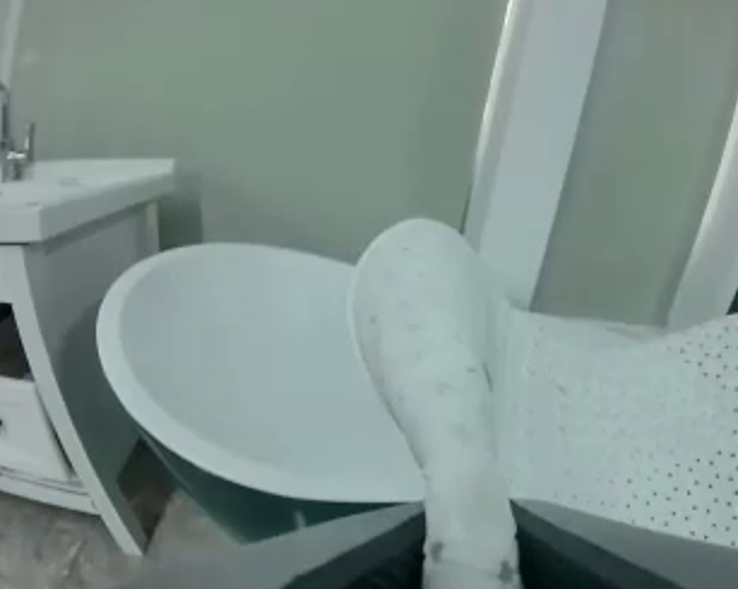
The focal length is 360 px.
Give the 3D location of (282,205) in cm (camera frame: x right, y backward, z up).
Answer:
(-25.8, -109.4, 26.1)

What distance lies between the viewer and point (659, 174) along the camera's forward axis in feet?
3.361

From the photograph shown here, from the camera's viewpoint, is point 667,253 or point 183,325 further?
point 667,253

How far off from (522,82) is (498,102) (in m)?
0.098

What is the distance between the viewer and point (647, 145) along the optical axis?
39.00 inches

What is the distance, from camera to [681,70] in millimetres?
874

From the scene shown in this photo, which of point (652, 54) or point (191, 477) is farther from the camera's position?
point (652, 54)

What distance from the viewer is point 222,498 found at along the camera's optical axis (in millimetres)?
363

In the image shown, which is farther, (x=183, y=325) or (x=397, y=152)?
(x=397, y=152)

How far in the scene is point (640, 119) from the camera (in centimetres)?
95.8

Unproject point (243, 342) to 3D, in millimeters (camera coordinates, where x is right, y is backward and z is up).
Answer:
(-273, -801, -101)

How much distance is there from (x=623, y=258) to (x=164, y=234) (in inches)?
62.68

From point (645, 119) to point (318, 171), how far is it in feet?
3.624

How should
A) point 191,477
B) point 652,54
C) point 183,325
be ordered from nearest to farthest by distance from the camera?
point 191,477, point 183,325, point 652,54

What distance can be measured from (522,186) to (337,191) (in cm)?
53.0

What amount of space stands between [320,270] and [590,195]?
916 mm

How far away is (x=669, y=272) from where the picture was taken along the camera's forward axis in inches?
46.08

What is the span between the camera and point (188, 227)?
1.113 meters

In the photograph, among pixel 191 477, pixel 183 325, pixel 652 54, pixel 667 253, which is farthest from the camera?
pixel 667 253

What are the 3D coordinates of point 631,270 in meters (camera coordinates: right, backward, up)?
(1.007, -1.172, 0.112)

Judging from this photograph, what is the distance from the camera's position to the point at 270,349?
85.8 cm

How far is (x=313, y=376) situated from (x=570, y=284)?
3.130ft

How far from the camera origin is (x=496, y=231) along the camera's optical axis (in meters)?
0.964
